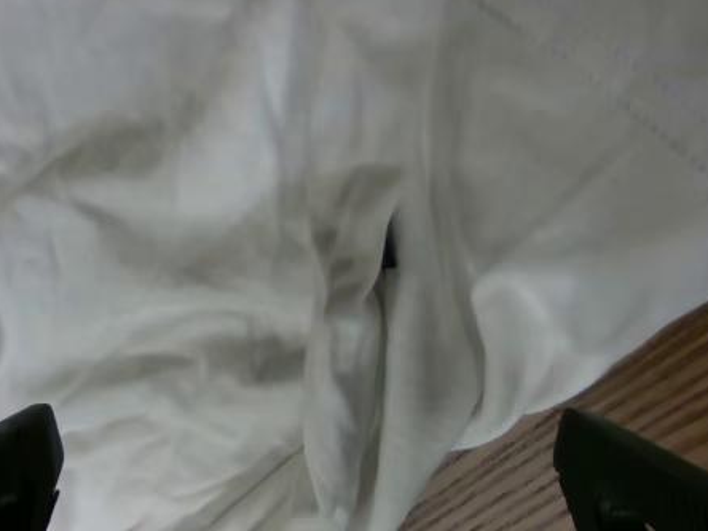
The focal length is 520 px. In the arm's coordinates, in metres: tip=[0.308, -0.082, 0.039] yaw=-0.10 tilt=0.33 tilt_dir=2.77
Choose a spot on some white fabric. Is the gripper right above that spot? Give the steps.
White fabric: at (190, 114)
Where the gripper would land: (369, 330)
Gap right in the image: about -0.053 m
Gap up in the image: about 0.050 m
Image right, in the arm's axes = (cos(yaw), sin(yaw)) = (cos(-0.10), sin(-0.10)) = (0.995, -0.100)
Image up, in the arm's axes = (-sin(yaw), cos(yaw)) = (0.100, 0.995)
Move = gap right * image right + gap up * image up = -0.053 * (0.995, -0.100) + 0.050 * (0.100, 0.995) = (-0.048, 0.055) m
Goal = tip + move = (0.308, -0.082) + (-0.048, 0.055) = (0.260, -0.027) m
Distance to move = sqrt((-0.048)^2 + 0.055^2) = 0.073 m
Lined up (within 0.02 m)? 0.073 >= 0.02, so no
